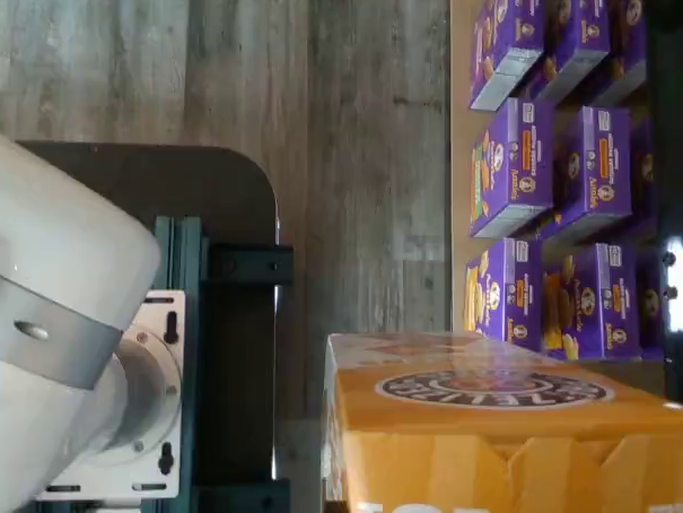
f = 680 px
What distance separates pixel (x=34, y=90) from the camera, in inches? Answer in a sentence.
The depth of pixel (x=34, y=90) is 43.7 inches.

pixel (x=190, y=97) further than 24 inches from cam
yep

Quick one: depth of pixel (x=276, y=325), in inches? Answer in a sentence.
In this image, the depth of pixel (x=276, y=325) is roughly 29.2 inches.

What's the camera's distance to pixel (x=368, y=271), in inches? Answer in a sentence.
Looking through the camera, pixel (x=368, y=271) is about 42.9 inches away.

